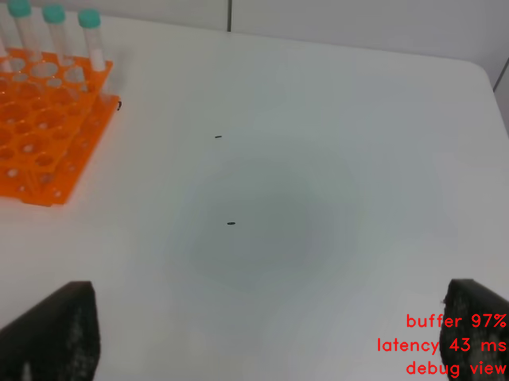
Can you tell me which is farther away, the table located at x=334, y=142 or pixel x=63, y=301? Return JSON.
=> {"answer": "table located at x=334, y=142"}
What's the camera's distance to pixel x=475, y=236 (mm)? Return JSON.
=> {"answer_mm": 480}
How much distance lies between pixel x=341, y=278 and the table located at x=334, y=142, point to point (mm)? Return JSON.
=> {"answer_mm": 180}
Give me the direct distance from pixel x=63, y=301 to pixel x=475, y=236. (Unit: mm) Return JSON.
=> {"answer_mm": 456}
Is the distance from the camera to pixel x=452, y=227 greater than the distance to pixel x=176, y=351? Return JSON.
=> {"answer": true}
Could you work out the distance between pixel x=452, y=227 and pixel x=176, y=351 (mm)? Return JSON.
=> {"answer_mm": 291}
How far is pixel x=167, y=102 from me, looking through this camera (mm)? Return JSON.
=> {"answer_mm": 588}
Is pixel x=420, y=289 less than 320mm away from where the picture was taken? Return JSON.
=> {"answer": false}
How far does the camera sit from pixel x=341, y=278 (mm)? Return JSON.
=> {"answer_mm": 439}
